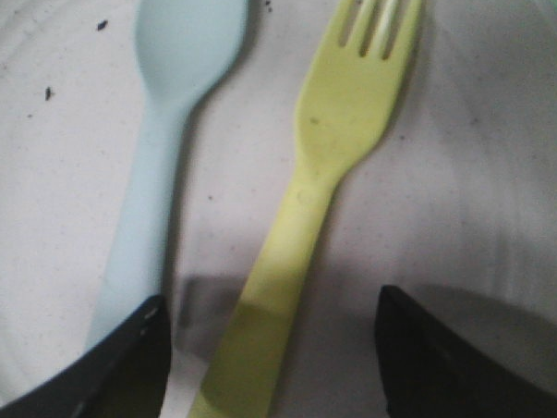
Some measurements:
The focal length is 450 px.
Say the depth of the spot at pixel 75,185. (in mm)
131 millimeters
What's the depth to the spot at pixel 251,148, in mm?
125 millimeters
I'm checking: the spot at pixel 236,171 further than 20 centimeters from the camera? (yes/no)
no
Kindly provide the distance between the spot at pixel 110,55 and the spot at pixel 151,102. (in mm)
21 millimeters
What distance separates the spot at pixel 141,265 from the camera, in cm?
12.1 centimeters
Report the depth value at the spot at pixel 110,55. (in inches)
5.1 inches
